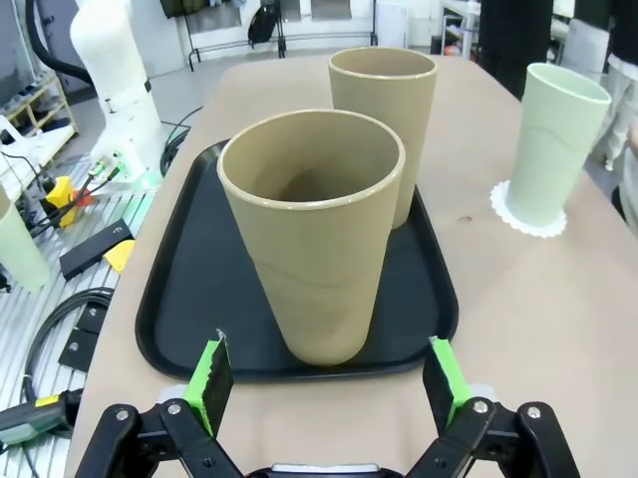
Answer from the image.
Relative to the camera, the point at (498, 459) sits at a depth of 0.086 metres.
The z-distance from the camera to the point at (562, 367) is 0.234 metres.
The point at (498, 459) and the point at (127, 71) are 0.736 metres apart.
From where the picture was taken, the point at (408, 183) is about 0.312 metres away.
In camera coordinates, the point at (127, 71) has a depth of 0.548 metres.
